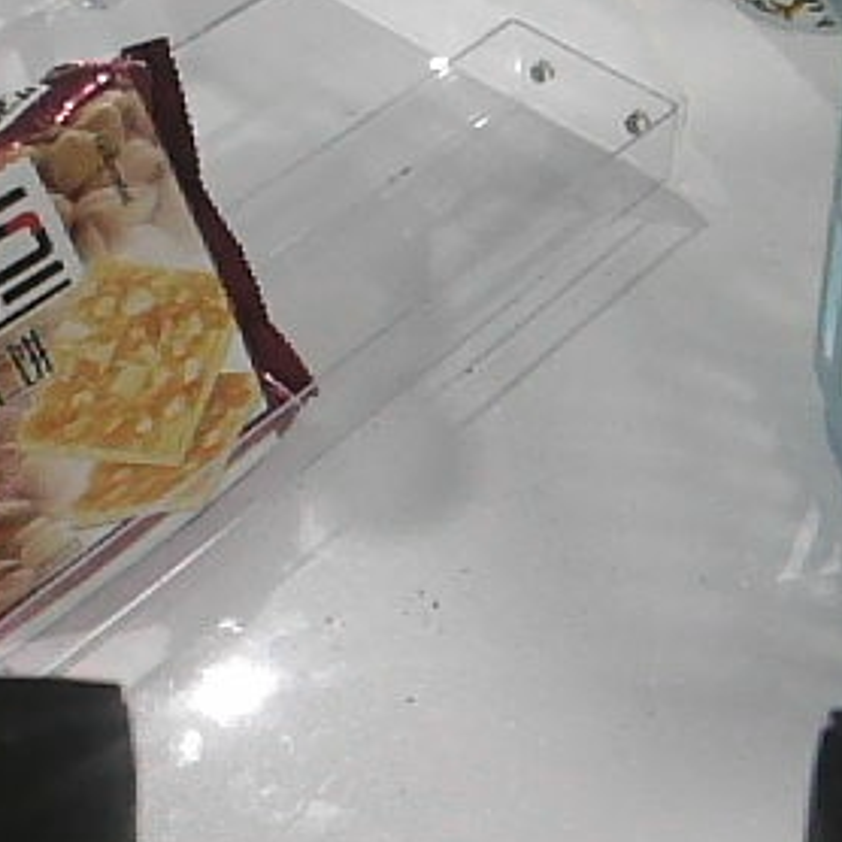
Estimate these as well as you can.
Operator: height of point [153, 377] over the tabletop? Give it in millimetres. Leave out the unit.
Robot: 58
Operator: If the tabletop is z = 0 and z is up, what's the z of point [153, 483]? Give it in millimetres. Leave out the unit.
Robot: 30
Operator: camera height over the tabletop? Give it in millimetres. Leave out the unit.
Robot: 351
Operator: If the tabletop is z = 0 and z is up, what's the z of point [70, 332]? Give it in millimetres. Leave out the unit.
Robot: 83
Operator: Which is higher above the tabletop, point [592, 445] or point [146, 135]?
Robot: point [146, 135]
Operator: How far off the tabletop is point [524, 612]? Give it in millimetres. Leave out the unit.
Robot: 0
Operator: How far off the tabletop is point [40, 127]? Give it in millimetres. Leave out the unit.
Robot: 127
